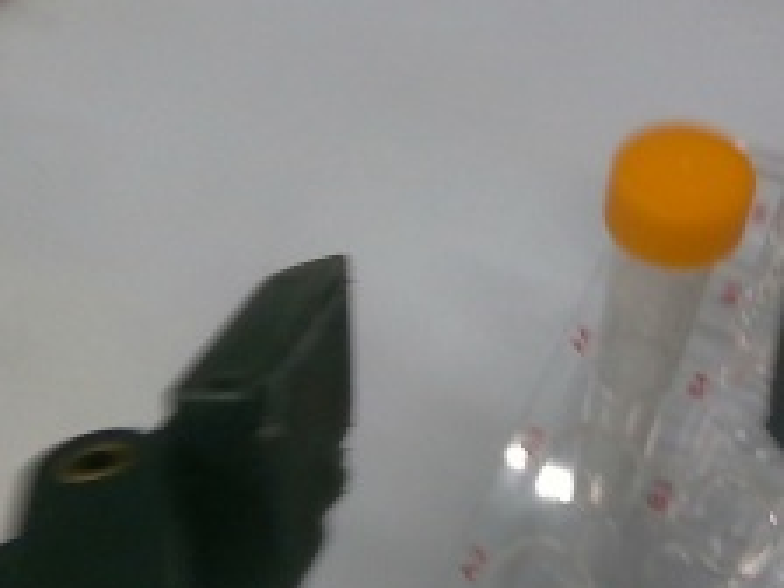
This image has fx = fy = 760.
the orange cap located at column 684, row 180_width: 0.020 m
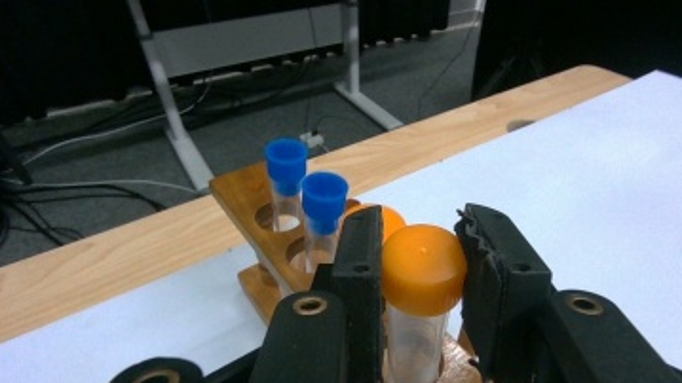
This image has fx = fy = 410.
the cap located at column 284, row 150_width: 0.014 m
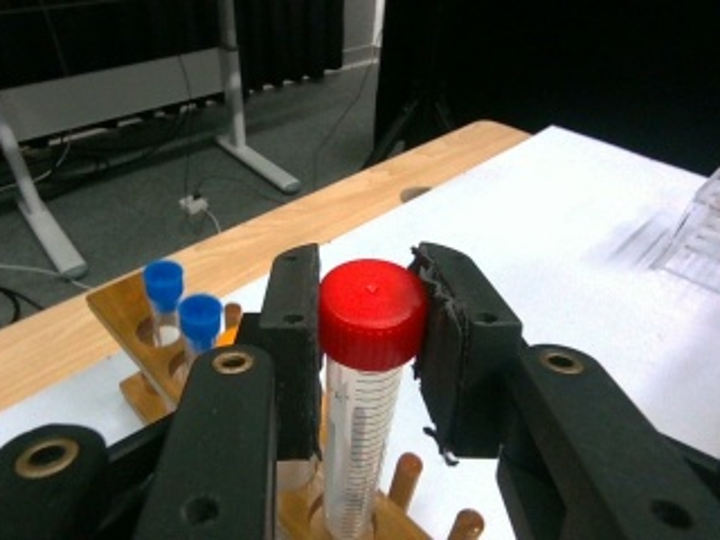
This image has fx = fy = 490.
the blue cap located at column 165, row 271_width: 0.014 m
